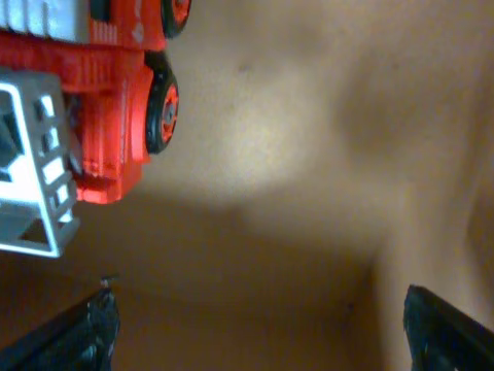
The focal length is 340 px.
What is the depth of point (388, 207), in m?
0.165
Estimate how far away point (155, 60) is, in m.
0.120
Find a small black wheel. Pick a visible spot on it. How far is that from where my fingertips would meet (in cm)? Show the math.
Where the fingertips would meet: at (251, 307), depth ≈ 9.5 cm
Small black wheel: at (165, 94), depth ≈ 12.0 cm
Forward = object depth - fingertip depth = 12.0 - 9.5 = 2.5 cm
Right of the fingertips ≈ -3.1 cm
Down from the fingertips ≈ -6.7 cm
Distance = √(forward² + right² + down²) = √(2.5² + (-3.1)² + (-6.7)²) = 7.8 cm
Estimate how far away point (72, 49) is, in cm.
7.9
